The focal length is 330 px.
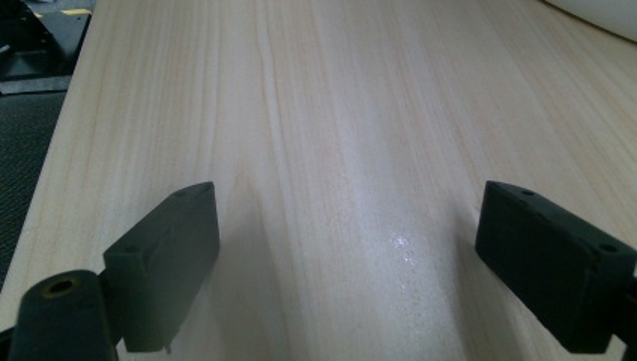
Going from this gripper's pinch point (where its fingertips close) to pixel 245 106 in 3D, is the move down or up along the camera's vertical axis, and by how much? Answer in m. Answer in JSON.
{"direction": "up", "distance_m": 0.036}

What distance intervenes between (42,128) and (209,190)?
18.5 centimetres

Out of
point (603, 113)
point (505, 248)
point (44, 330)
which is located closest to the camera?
point (44, 330)

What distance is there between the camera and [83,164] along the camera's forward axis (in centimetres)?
11.8

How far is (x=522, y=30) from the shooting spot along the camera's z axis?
0.151 m

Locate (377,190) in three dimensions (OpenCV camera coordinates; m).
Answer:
(0.020, 0.004, 0.112)

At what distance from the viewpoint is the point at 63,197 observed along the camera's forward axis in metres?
0.111

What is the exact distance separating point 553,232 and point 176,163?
0.370 feet

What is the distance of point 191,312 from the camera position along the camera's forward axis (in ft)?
0.304

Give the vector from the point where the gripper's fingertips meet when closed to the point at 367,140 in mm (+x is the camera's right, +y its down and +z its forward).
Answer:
(10, -21, 9)

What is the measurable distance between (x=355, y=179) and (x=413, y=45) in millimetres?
75

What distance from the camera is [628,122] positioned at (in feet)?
0.407

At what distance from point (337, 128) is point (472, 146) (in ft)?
0.165

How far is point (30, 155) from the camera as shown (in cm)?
18.3

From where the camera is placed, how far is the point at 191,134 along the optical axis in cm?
12.4

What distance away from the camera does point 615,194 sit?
0.109 metres

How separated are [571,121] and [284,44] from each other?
4.79 inches

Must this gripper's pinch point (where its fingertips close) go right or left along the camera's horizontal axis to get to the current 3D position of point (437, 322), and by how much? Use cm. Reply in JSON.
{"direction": "right", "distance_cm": 2.5}

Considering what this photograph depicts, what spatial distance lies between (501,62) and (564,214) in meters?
0.098

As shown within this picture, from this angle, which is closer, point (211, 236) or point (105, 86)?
point (211, 236)

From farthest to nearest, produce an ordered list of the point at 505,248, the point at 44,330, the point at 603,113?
the point at 603,113
the point at 505,248
the point at 44,330

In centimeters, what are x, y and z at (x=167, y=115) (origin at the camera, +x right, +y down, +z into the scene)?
(-6.0, -2.6, 12.9)

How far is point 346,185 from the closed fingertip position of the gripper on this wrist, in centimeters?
0.5

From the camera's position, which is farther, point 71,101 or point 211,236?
point 71,101

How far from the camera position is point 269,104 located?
0.131m

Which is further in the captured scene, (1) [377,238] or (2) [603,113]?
(2) [603,113]

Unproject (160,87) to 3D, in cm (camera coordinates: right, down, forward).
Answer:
(-6.6, -3.8, 13.6)
